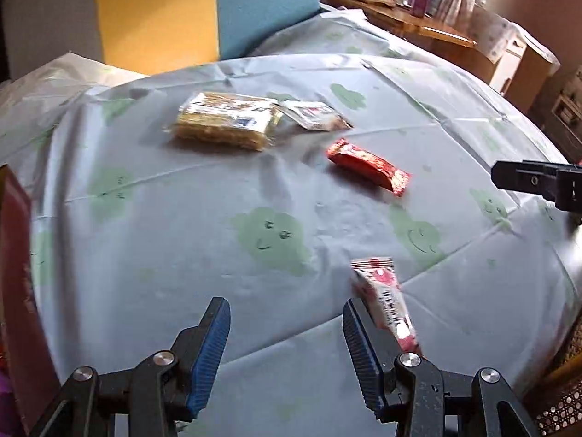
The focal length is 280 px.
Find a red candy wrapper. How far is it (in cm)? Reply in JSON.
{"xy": [368, 166], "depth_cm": 24.9}
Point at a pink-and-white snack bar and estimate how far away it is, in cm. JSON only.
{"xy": [384, 299], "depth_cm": 16.8}
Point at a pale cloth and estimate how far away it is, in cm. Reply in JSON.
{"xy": [177, 230], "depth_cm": 20.2}
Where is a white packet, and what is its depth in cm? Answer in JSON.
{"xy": [315, 114], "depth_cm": 28.3}
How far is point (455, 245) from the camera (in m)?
0.22
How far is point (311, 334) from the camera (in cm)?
16.7
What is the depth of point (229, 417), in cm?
13.2
